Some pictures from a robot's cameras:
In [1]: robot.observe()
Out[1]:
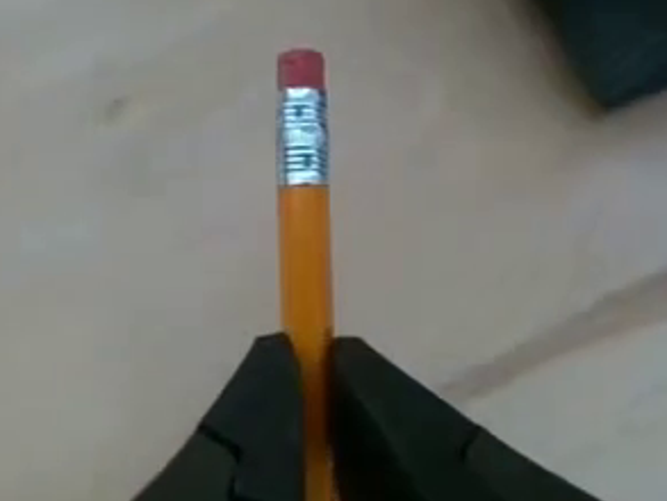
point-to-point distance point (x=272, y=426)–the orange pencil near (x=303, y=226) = 0.035 m.
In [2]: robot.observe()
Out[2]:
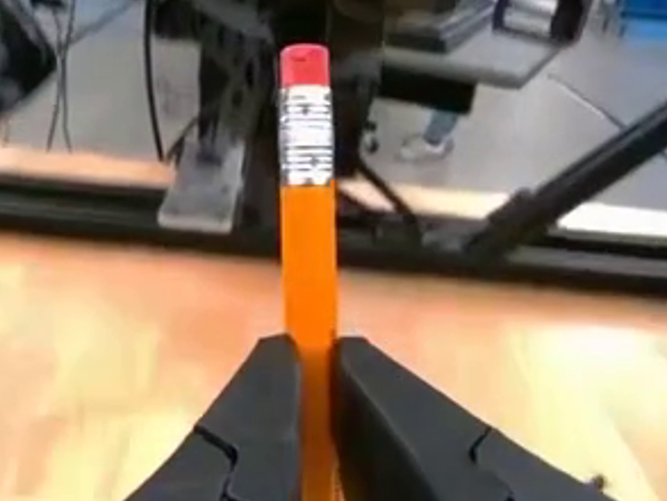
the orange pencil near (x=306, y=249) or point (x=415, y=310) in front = The orange pencil near (x=306, y=249).
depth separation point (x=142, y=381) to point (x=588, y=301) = 0.147 m.
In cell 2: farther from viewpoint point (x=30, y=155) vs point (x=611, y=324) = Point (x=30, y=155).
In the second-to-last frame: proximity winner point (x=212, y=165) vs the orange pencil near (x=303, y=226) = The orange pencil near (x=303, y=226).
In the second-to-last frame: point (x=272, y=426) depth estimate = 0.077 m.
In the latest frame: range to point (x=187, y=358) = 0.384 m.
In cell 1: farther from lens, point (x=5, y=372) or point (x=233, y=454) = Point (x=5, y=372).
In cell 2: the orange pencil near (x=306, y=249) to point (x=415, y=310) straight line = 0.363 m.
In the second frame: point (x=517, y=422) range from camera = 0.376 m.
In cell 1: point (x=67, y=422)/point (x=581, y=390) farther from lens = Point (x=581, y=390).
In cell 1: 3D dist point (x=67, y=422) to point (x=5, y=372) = 0.016 m.
